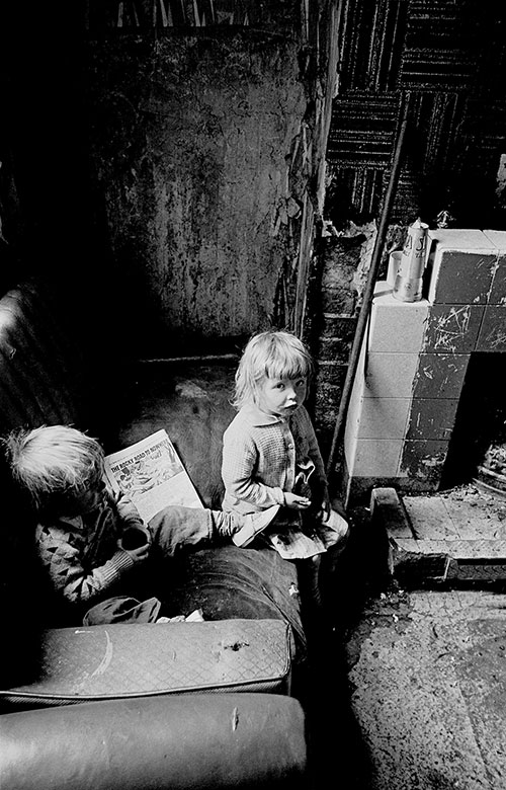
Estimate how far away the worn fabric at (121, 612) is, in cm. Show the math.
Opposite edges: (86, 612), (160, 609)
Actual span ≈ 19.5 cm
Span in pixels = √((160 - 86)² + (612 - 609)²) = 74 px
Focal length ≈ 620 px
Distance = focal length · actual span / span in pixels = 620 · 19.5 / 74 = 163.4 cm
